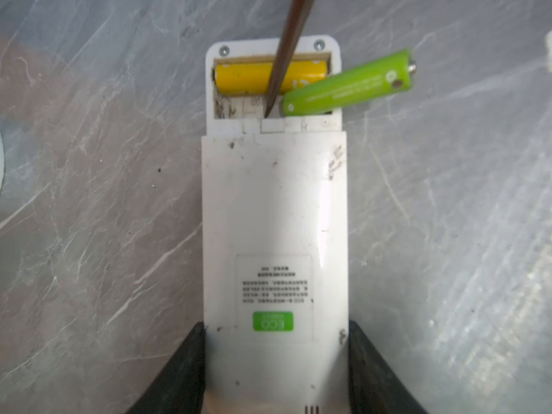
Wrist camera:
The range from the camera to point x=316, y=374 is 8.5 centimetres.
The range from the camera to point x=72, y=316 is 17.5 centimetres.
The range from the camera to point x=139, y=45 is 14.3 centimetres.
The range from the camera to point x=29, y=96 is 19.5 centimetres.
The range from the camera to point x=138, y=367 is 14.8 centimetres.
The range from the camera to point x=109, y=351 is 15.9 centimetres.
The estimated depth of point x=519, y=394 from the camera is 7.8 centimetres.
